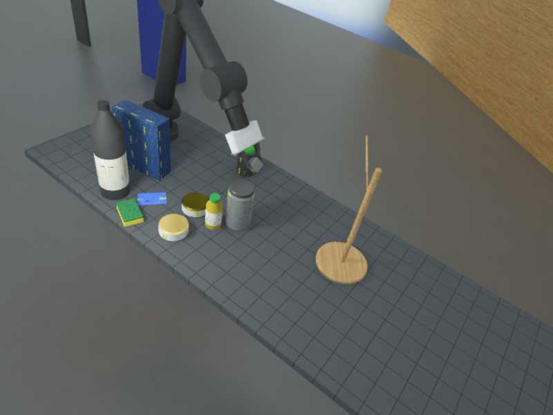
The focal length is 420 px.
When the can @ (173,227) and the spot at pixel (381,218) are compared by distance to the camera, the closer is the can @ (173,227).
Between the sponge @ (129,212) and the spot at pixel (154,105), the one closer to the camera is the sponge @ (129,212).
The straight-line distance between the sponge @ (129,212) and the cube @ (255,164) is 0.4 m.
Depth comparison of the spot at pixel (88,375) and the cube @ (255,164): the farther is the spot at pixel (88,375).
Measured from the camera, the bottle @ (110,153) is 1.2 m away.
Measured from the camera, the spot at pixel (76,312) is 2.0 m away.
The depth of the spot at pixel (371,225) is 1.4 m.
In this image, the depth of the spot at pixel (166,247) is roughly 1.2 m.
